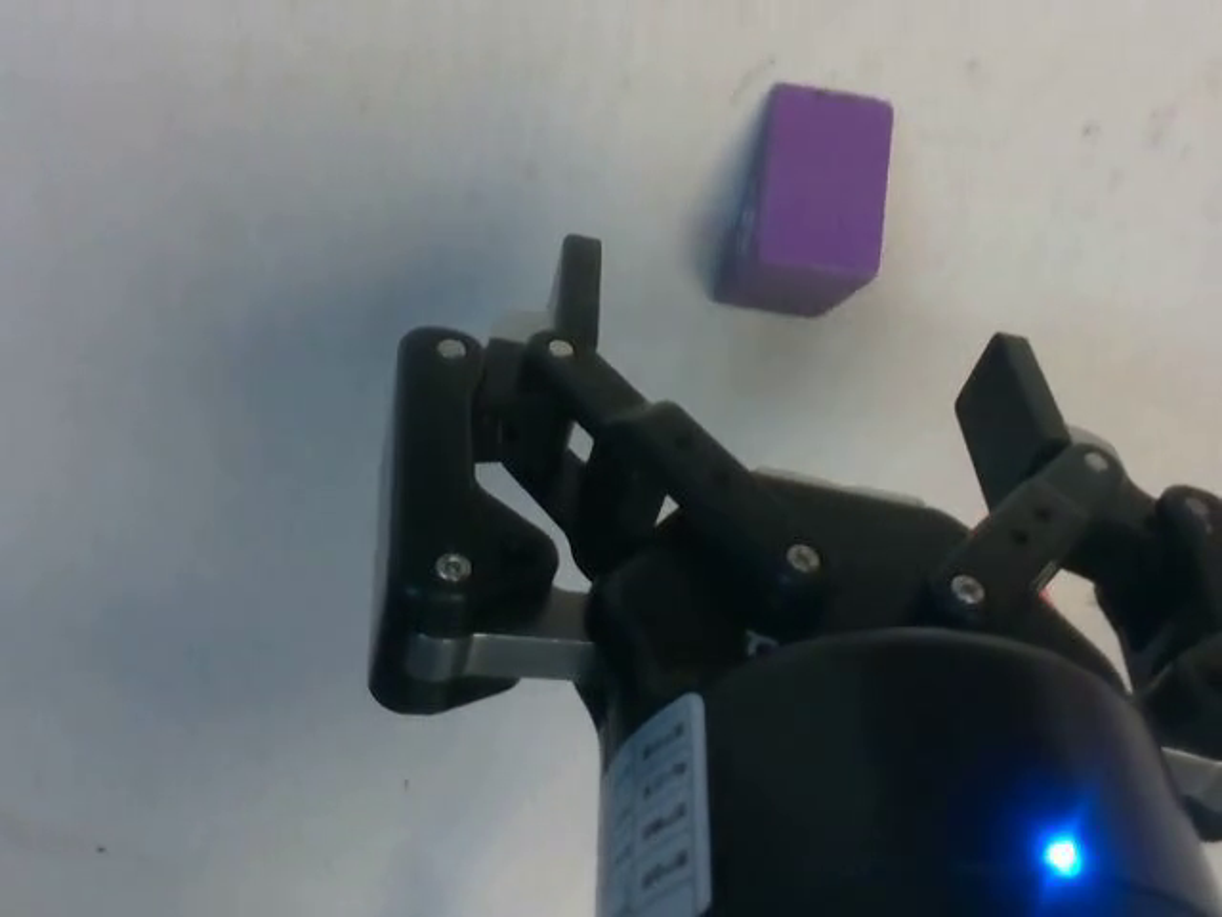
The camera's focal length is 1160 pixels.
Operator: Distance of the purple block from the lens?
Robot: about 0.259 meters
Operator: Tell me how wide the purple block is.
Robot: about 0.031 meters
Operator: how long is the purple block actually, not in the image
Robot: about 0.053 meters
